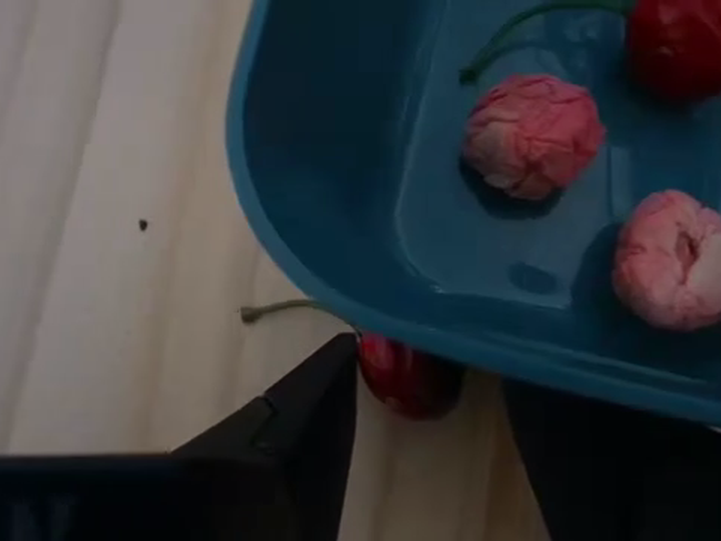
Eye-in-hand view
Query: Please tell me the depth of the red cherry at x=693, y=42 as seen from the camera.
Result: 9.5cm
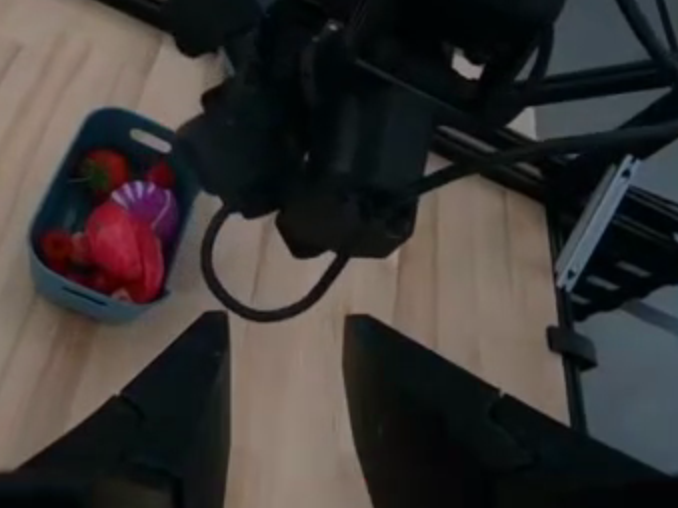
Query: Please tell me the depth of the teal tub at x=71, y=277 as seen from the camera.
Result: 43.0cm
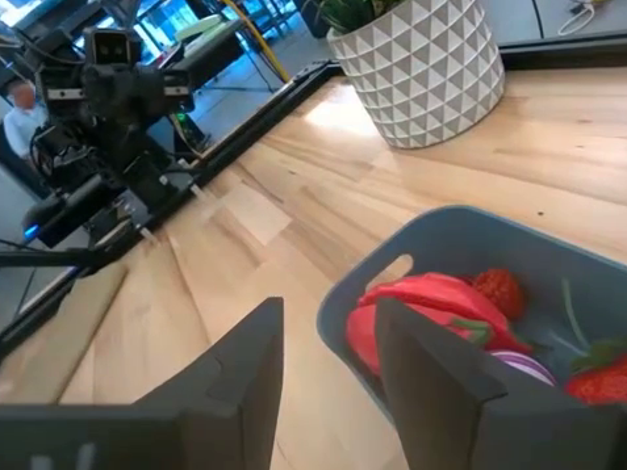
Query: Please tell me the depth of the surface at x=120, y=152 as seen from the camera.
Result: 63.7cm
